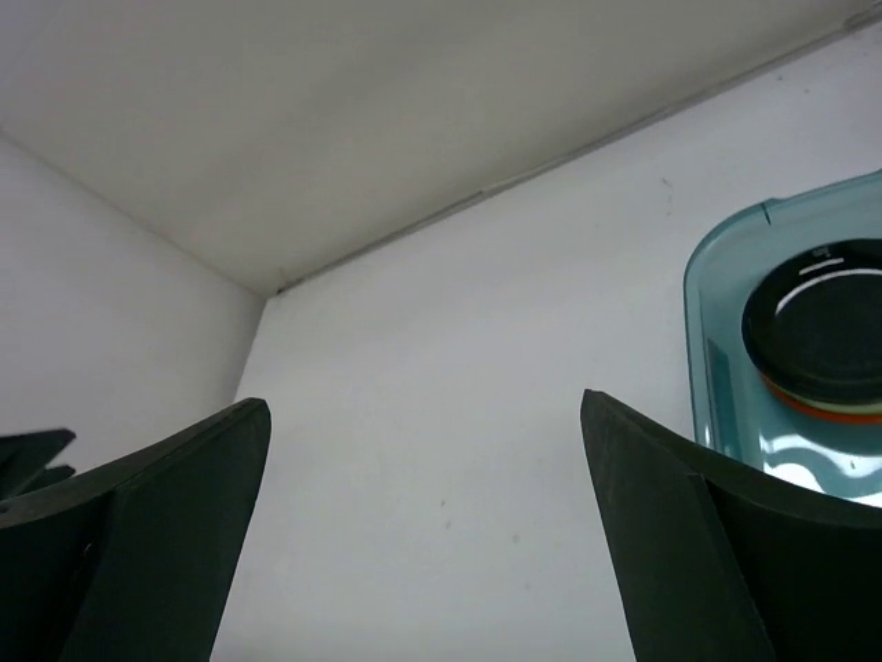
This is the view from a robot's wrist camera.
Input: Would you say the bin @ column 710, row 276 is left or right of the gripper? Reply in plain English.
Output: Relative to my fingers, the bin @ column 710, row 276 is on my right.
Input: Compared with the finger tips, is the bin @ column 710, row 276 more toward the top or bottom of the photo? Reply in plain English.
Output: The bin @ column 710, row 276 is closer to the top edge than the finger tips.
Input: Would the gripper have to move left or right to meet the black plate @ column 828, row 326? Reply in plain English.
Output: To line up with the black plate @ column 828, row 326, the gripper must shift right.
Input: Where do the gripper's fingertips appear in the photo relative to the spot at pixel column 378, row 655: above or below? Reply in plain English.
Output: In the photo, the gripper's fingertips are above the spot at pixel column 378, row 655.
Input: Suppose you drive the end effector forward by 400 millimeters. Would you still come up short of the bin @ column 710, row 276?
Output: no
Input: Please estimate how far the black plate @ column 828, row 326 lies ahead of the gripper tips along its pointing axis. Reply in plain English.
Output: The remaining forward travel before the fingers are even with the black plate @ column 828, row 326 is 19.8 centimeters.
